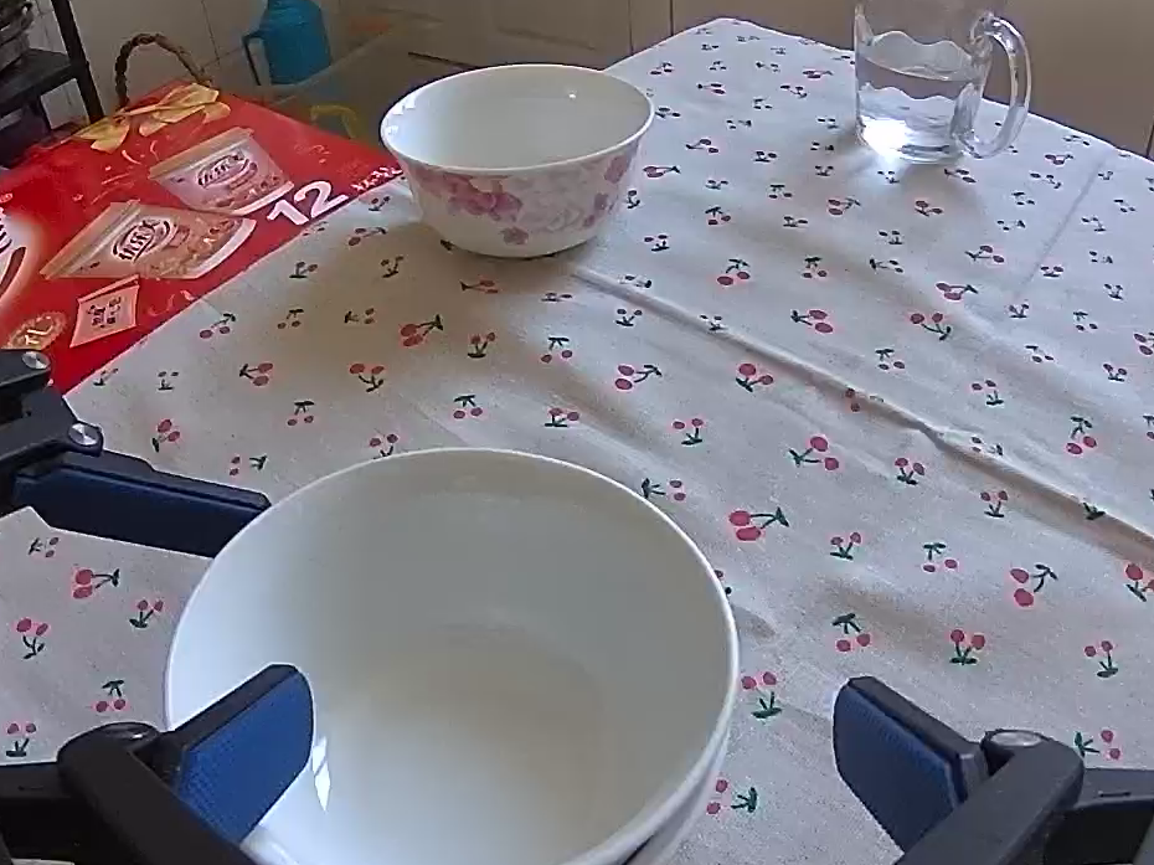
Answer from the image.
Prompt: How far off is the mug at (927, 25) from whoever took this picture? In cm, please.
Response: Roughly 37.3 cm from the viewpoint.

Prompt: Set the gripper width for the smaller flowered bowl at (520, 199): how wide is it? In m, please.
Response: roughly 0.089 m

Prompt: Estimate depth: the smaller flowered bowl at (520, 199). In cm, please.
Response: It's about 33.6 cm away.

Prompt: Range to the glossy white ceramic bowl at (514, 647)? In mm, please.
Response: Close to 188 mm.

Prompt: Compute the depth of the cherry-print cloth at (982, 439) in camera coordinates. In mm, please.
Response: The cherry-print cloth at (982, 439) sits about 296 mm away.

